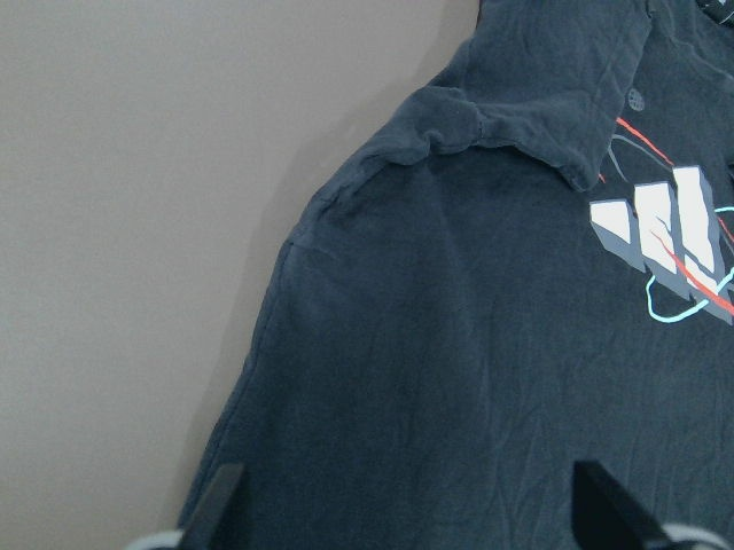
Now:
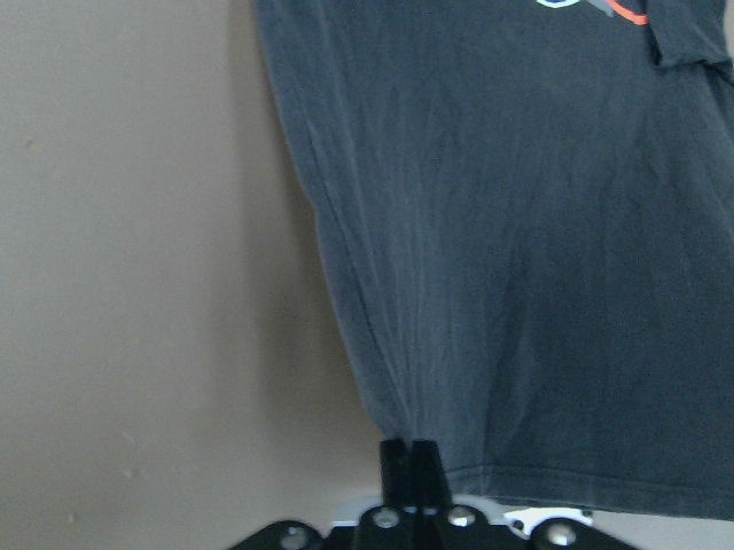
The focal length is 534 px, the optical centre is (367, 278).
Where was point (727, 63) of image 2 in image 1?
out of view
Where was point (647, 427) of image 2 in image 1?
out of view
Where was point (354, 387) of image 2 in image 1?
out of view
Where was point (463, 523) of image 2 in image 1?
out of view
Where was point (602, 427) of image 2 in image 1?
out of view
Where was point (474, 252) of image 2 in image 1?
out of view
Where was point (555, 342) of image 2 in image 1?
out of view
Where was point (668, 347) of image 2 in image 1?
out of view
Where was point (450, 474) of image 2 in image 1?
out of view
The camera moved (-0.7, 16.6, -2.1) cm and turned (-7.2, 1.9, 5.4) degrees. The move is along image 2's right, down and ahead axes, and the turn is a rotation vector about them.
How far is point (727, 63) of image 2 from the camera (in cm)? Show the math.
Match in image 1: out of view, so can't triangulate
Depth by eye ~ 48.6 cm
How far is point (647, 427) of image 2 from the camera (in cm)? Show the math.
Match in image 1: out of view, so can't triangulate
Depth by eye ~ 37.4 cm
